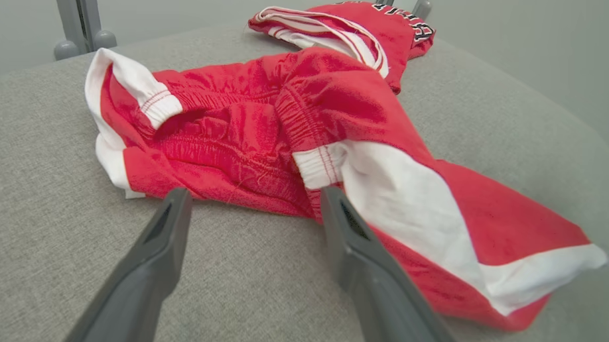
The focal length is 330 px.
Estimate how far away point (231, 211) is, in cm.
19.6
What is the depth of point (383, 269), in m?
0.072
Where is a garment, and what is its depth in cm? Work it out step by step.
Position in the image: (268, 128)
Opposite edges: (89, 67), (606, 258)
Size in pixels = sqrt((606 - 89)**2 + (258 - 67)**2) = 551 px
True size ~ 34.5 cm
Depth = focal length * true size / size in pixels = 330 * 34.5 / 551 = 20.7 cm
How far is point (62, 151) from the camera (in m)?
0.211
